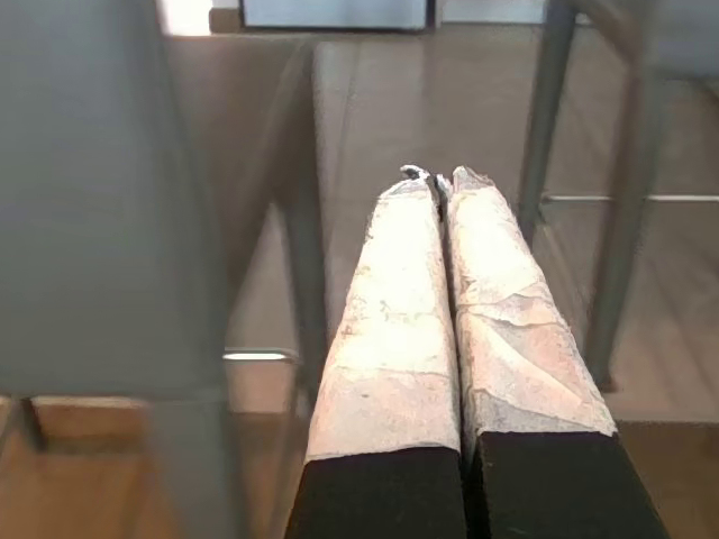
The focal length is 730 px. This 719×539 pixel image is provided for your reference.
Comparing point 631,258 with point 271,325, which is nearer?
point 631,258

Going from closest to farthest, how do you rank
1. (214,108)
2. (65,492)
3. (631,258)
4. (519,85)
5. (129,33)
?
(129,33) → (214,108) → (631,258) → (65,492) → (519,85)

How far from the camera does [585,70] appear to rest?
2.161m

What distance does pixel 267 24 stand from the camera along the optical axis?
2503 mm

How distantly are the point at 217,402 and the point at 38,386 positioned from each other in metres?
0.081

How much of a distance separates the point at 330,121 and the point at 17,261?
1.630m

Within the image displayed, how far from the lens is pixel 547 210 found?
59.29 inches

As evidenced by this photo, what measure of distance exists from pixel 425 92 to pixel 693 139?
71.7 centimetres

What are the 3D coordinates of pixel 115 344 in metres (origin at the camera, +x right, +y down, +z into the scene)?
(-0.107, 0.032, 0.324)

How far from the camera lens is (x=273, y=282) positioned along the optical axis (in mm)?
1331

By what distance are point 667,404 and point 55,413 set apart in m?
0.886

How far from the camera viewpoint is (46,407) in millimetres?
1070

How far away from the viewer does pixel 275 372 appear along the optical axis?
3.735 ft

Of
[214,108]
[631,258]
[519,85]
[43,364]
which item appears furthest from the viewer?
[519,85]

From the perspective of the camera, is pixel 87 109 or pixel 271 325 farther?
pixel 271 325

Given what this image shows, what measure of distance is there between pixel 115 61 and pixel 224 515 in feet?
0.847

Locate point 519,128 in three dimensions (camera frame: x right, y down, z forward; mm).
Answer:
(411, -363, 1857)

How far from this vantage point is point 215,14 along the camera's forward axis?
2552 mm

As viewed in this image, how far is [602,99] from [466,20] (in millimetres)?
753

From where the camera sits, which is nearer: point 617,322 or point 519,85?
point 617,322

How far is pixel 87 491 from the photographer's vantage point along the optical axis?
96.0 cm

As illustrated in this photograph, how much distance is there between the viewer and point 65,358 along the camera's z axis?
329 millimetres

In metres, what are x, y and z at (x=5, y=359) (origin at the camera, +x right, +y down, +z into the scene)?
(-0.157, 0.040, 0.330)
